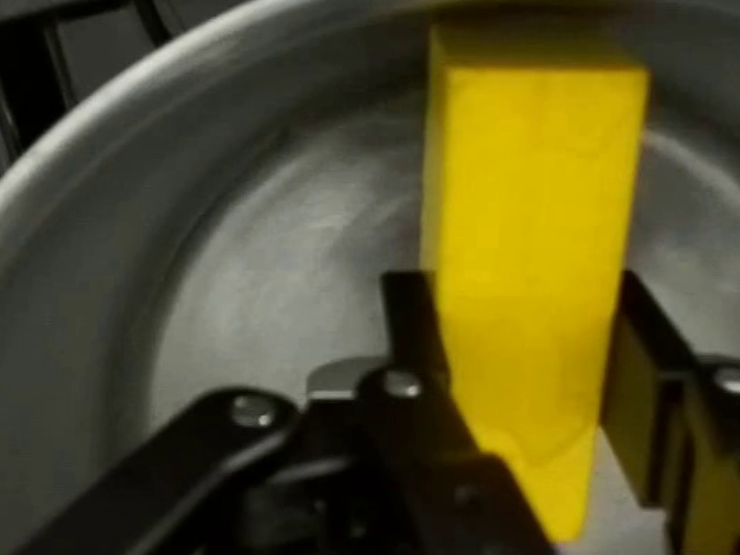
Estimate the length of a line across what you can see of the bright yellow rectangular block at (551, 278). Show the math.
Real span: about 2.9 cm
Opposite edges: (432, 273), (619, 282)
Apparent span = sqrt((619 - 432)^2 + (282 - 273)^2) = 187 px
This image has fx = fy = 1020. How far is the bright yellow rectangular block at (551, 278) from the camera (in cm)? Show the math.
Depth = focal length * real span / apparent span = 1020 * 2.9 / 187 = 15.8 cm
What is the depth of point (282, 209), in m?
0.21
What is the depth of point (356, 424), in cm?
12.4
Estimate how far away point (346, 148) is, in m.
0.21
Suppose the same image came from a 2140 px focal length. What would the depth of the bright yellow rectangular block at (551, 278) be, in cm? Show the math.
Depth = focal length * real span / apparent span = 2140 * 2.9 / 187 = 33.2 cm
